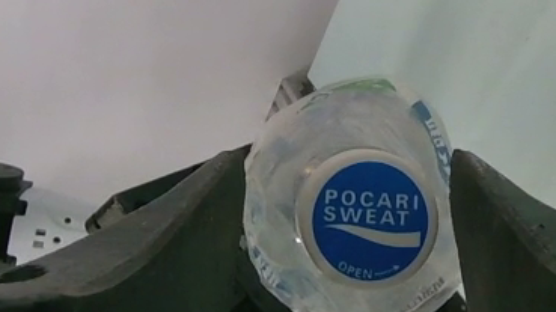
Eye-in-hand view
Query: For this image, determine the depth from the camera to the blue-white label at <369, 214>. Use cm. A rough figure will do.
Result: Approx. 16 centimeters.
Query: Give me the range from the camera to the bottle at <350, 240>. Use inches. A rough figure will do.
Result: Approx. 6 inches.
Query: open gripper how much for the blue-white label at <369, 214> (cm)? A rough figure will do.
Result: Approx. 3 centimeters.
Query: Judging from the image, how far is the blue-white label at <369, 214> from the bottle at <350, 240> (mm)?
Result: Approx. 9 millimeters.
